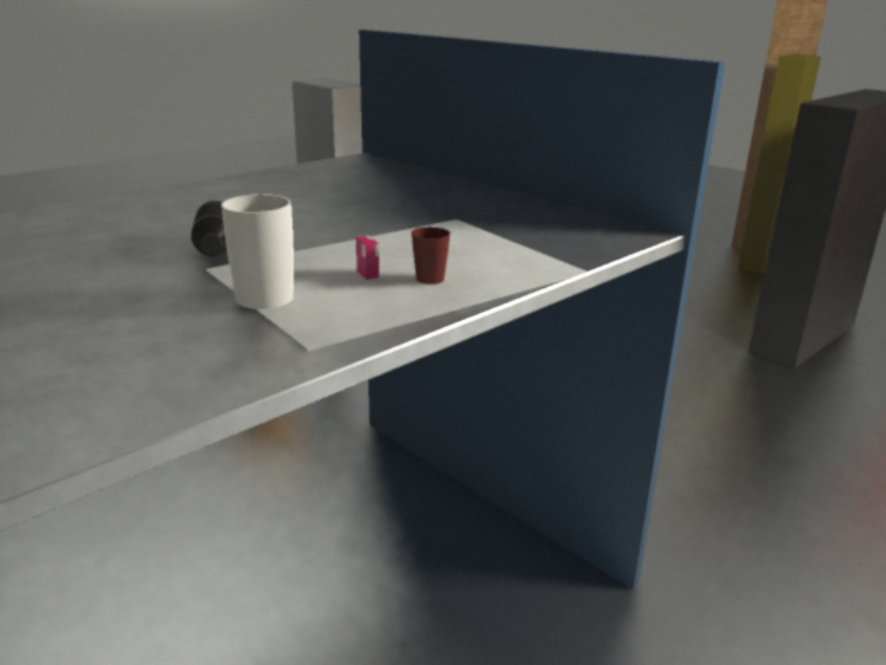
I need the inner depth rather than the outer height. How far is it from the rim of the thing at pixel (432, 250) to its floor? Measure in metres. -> 0.061
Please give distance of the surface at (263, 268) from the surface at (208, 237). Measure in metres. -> 0.202
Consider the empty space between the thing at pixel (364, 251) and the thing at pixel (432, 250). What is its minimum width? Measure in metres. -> 0.046
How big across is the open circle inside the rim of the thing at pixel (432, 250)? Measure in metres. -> 0.051
